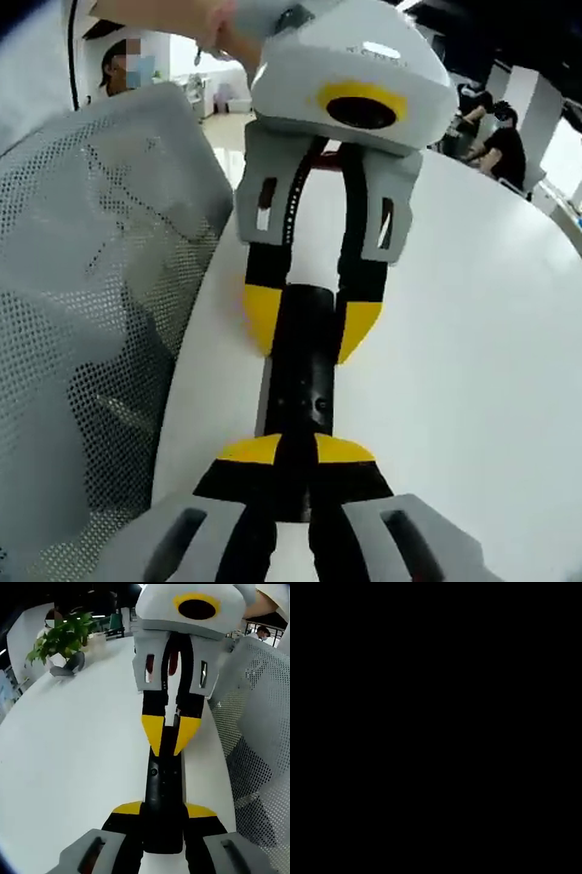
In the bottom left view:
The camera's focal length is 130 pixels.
**Along the camera's optical axis, how much farther is pixel <119, 662> than pixel <134, 746> (inches)? Reply in plain English.**
About 10.7 in further away.

**Is it pixel <221, 759> or the slim black plastic remote near <162, 795> that's farther from the camera? Reply in plain English.**
That's pixel <221, 759>.

**How far is pixel <194, 692> from where the picture was taken (inches)? Reply in plain English.**
4.3 in.

**Taking depth into account, what's the distance between pixel <134, 746> and the slim black plastic remote near <162, 795> (inches)? Reply in plain English.**
The distance is about 3.3 in.

**From where this photo was taken, how far away is pixel <144, 798> (inches)? Reply in plain English.**
About 5.0 in from the camera.

**Am I right that pixel <60, 742> is closer to the camera than pixel <197, 673>, or not? Yes or no?**
No.

**Find the distance between pixel <119, 662> and pixel <60, 742>. Report lengths in inches. Reply in plain English.**
Best guess: 14.8 in.

